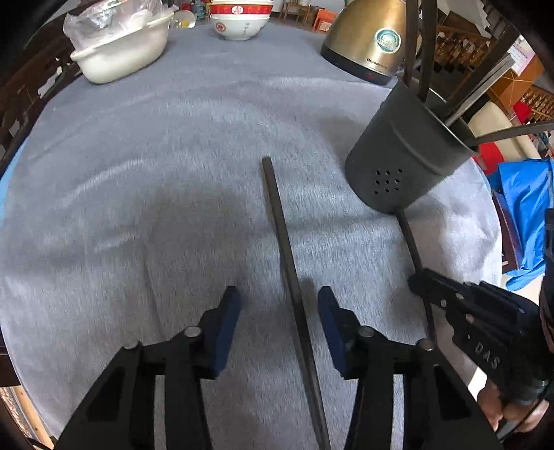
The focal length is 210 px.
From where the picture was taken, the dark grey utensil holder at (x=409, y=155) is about 11.0 cm away.
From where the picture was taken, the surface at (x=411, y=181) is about 12.5 cm away.
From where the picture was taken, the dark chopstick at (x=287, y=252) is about 14.1 cm away.
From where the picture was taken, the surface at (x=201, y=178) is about 14.9 cm away.
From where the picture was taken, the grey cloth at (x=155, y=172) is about 14.4 cm away.
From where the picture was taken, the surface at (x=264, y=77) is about 21.8 cm away.
